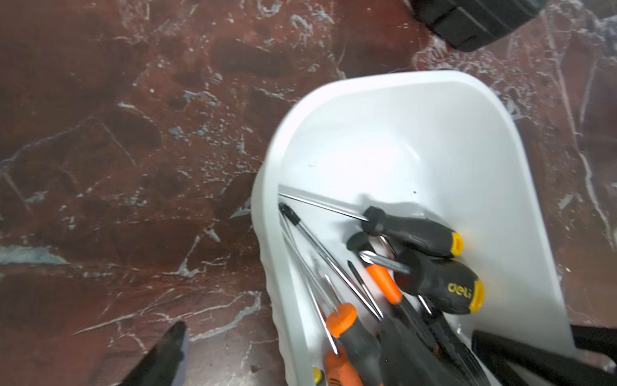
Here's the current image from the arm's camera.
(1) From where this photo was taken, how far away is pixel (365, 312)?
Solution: Around 18.4 centimeters.
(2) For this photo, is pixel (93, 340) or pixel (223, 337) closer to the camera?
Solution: pixel (93, 340)
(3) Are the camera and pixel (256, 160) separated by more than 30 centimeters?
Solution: No.
